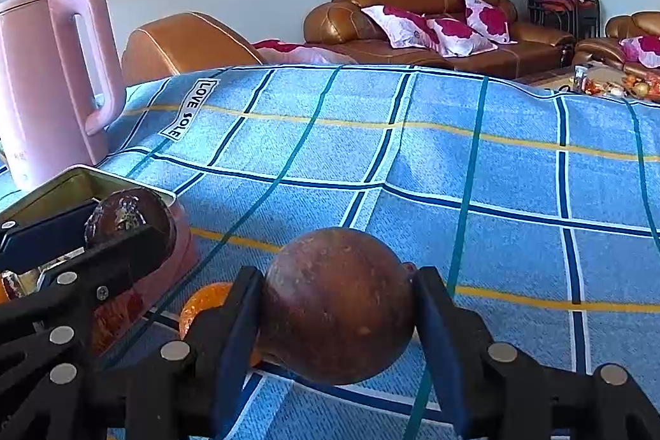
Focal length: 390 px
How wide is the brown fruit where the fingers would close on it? 0.043 metres
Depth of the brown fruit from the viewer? 0.095 metres
